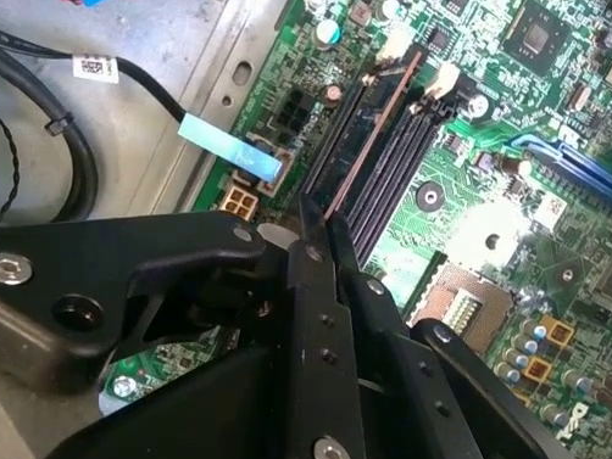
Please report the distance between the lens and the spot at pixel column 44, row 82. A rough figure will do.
0.16 meters

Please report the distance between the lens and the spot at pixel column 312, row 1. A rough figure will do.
0.17 meters

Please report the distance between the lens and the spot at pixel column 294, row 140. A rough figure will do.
0.17 meters

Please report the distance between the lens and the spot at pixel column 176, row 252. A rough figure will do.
0.09 meters

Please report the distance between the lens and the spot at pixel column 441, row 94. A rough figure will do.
0.17 meters

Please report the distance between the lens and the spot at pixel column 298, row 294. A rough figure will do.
0.10 meters

